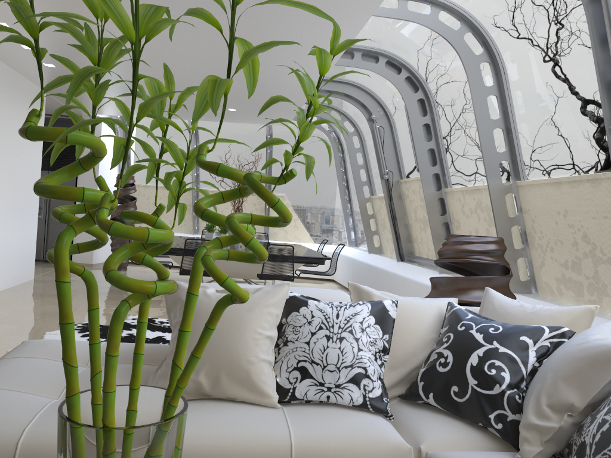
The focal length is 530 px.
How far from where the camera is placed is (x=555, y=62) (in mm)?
3968

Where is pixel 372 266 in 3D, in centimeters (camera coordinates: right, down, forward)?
(103, 59, 818)

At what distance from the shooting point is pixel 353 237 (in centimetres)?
1126

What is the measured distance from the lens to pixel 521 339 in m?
2.18

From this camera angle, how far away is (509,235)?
15.6 ft

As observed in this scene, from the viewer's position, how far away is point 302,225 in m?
11.3

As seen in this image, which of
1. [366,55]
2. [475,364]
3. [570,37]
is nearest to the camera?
[475,364]

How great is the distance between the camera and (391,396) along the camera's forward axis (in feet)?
7.94

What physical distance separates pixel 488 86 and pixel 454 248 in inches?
75.0

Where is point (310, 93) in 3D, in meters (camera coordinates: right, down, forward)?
(0.01, -0.20, 0.80)

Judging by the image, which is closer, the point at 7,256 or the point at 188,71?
the point at 188,71

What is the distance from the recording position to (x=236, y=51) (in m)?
5.38

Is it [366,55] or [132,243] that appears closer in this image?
[132,243]

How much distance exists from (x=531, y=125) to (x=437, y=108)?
179 centimetres

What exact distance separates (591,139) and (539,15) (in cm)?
101

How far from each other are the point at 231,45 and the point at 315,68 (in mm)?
5100

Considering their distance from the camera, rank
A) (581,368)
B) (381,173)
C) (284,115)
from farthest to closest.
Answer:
(284,115), (381,173), (581,368)

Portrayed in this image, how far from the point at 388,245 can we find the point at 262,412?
7044 mm

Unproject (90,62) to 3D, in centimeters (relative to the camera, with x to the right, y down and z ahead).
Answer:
(-254, -196, 625)

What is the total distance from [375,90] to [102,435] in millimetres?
7114

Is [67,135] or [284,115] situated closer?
[67,135]

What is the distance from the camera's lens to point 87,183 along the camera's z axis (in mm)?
10274

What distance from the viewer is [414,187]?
23.5ft
